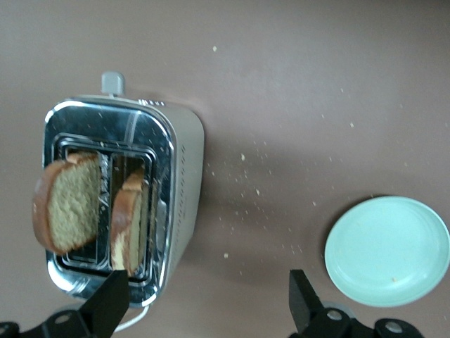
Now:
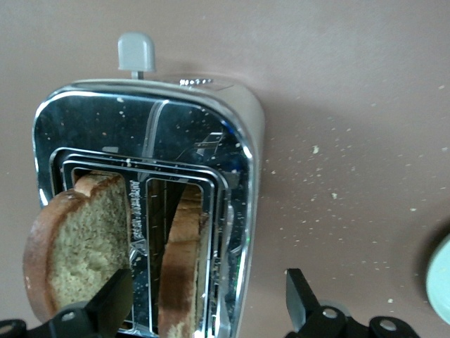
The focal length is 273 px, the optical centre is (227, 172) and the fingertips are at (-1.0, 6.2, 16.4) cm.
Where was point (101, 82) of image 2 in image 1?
[89, 98]
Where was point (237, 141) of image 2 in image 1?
[164, 131]
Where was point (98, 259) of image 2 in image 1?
[77, 207]
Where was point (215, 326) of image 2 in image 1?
[150, 263]
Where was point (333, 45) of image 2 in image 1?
[251, 85]
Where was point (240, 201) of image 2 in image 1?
[166, 168]
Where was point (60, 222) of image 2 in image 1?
[57, 173]
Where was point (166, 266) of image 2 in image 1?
[118, 199]
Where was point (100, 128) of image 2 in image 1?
[87, 123]
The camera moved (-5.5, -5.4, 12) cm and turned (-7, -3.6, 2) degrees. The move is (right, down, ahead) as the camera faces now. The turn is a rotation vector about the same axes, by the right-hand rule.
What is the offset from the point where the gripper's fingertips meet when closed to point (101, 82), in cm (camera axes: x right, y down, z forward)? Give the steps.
Match in image 1: (89, 98)
Lens distortion: small, but the parallax is too slight for a reliable depth
Depth by eye: about 16.1 cm
Right of the camera = (x - centre x) * depth / focal length = (101 - 227) * 16.1 / 273 = -7.4 cm
Down from the camera = (y - centre y) * depth / focal length = (82 - 172) * 16.1 / 273 = -5.3 cm
Offset = (right, down, depth) - fingertips = (-7.4, -5.3, 16.1) - (-1.0, 6.2, 16.4) = (-6.4, -11.5, -0.3) cm
Between the fingers? no
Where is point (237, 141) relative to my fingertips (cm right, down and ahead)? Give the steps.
Match in image 1: (164, 131)
Lens distortion: small
Without the rotation = (164, 131) rotated by (7, 3.6, -2) degrees = (178, 99)
Disparity in x = 178 - 237 = -59 px
Pixels from centre = 178 - 227 = -49 px
Depth = (focal length * move right - pixels from centre * move ahead) / disparity = (273 * (-5.5) - (-49) * 12) / (-59) = (-1501.5 - (-588)) / (-59) = -913.5 / (-59) = 15.5 cm
Right of the camera = (x - centre x) * depth / focal length = (237 - 227) * 15.5 / 273 = 0.6 cm
Down from the camera = (y - centre y) * depth / focal length = (141 - 172) * 15.5 / 273 = -1.8 cm
Offset = (right, down, depth) - fingertips = (0.6, -1.8, 15.5) - (-1.0, 6.2, 16.4) = (1.6, -8.0, -0.9) cm
Between the fingers? no
